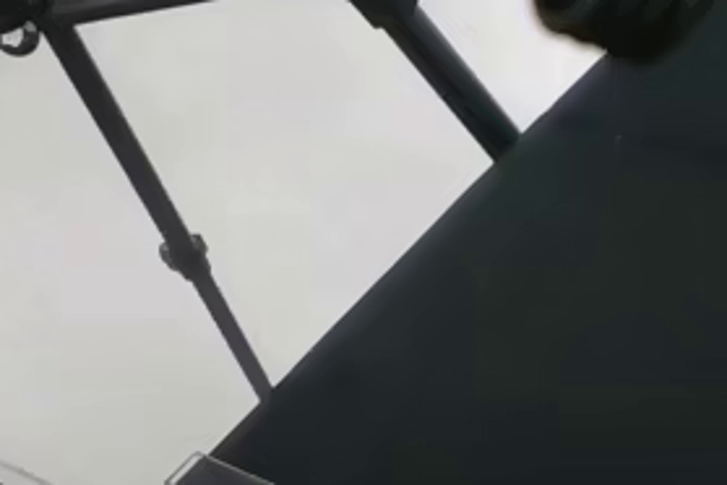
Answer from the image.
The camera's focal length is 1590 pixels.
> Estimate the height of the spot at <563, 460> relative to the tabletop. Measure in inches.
about 0.0 inches
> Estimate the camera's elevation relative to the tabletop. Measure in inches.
about 16.2 inches
